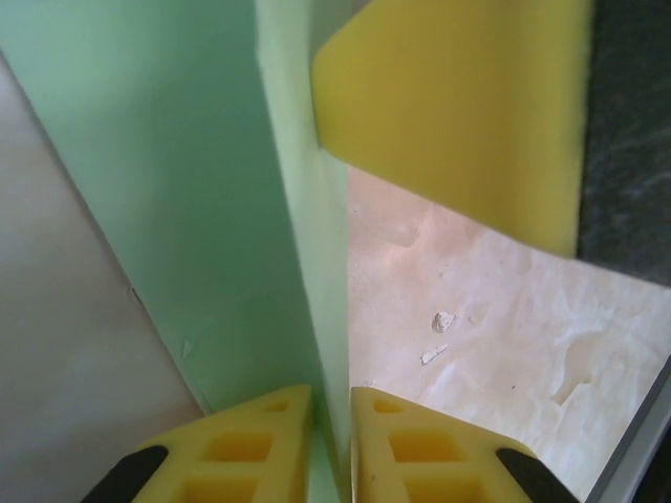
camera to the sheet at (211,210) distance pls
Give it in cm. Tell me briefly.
The sheet at (211,210) is at a depth of 7.7 cm.
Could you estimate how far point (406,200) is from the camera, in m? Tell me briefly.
From the viewpoint of this photo, point (406,200) is 0.109 m away.
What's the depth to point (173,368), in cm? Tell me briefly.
Looking through the camera, point (173,368) is about 7.8 cm away.
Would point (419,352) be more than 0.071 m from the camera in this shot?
Yes.
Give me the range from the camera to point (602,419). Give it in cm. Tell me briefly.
From the viewpoint of this photo, point (602,419) is 20.2 cm away.
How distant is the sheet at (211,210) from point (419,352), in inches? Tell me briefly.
The distance from point (419,352) to the sheet at (211,210) is 2.9 in.
